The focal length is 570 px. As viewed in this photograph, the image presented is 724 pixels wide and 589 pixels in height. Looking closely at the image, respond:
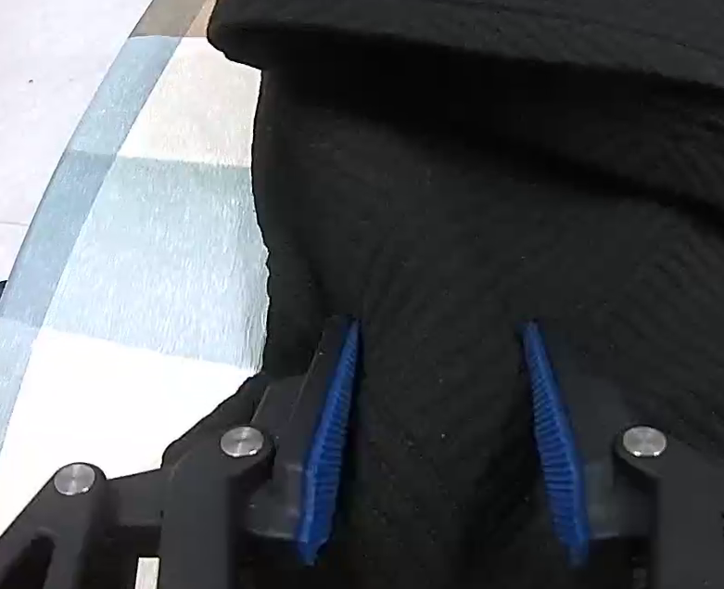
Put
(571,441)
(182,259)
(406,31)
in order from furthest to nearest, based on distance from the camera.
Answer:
(182,259) > (406,31) > (571,441)

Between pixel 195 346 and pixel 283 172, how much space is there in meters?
0.058

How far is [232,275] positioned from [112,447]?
0.212 ft

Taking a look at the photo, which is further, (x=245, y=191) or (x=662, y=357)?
(x=245, y=191)

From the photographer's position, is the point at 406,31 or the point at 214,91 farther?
the point at 214,91

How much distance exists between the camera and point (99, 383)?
15.6cm

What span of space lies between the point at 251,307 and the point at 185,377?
0.029 meters

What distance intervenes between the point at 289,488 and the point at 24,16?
159.0 cm

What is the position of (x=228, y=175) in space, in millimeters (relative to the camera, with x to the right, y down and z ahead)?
(-47, -40, 192)

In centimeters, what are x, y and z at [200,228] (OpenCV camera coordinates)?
(-5.3, -2.0, 18.1)

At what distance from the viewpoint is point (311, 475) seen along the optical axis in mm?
74

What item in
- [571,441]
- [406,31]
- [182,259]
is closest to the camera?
[571,441]

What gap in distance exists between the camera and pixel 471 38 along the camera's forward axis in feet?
0.378

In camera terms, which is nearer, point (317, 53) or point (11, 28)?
point (317, 53)

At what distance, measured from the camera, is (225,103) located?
20.8 centimetres

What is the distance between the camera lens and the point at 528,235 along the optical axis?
13.0 cm

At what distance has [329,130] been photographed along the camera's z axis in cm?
14.0

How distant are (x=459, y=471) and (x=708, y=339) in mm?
72

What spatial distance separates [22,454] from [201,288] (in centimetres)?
7.9

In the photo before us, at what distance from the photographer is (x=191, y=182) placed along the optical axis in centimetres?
19.1

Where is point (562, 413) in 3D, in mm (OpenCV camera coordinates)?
(29, 19, 81)

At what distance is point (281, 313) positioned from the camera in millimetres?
132

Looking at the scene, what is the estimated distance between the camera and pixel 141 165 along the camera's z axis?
0.638 feet
